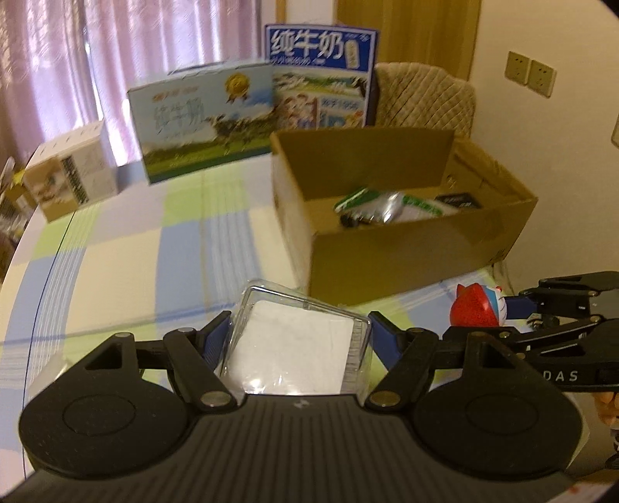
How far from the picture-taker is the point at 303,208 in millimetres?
258

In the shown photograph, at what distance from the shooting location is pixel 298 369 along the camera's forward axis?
0.124 meters

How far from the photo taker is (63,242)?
391 mm

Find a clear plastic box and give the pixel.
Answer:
(294, 348)

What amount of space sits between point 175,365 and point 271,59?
598mm

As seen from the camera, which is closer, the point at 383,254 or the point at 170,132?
the point at 383,254

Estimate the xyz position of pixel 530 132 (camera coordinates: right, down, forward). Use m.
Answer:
(0.650, -0.322, 0.580)

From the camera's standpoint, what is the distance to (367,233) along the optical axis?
0.807ft

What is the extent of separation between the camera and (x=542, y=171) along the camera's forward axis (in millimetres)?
581

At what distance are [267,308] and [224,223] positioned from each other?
1.039 feet

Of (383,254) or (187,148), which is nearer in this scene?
(383,254)

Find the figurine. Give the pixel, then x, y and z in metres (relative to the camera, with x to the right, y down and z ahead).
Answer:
[477, 310], at (0.115, 0.042, 0.160)

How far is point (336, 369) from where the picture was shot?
126mm

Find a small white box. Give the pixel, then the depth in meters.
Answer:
[66,170], 0.392 meters

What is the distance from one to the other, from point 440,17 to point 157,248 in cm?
89.8

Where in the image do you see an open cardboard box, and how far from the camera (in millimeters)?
[406, 248], 278 millimeters

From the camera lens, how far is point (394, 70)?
594 mm

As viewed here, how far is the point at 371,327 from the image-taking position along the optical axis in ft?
0.447

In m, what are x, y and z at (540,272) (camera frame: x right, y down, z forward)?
(0.724, 0.080, 0.652)

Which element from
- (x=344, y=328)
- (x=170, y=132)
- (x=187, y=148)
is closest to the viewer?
(x=344, y=328)

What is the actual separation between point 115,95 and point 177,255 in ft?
4.071
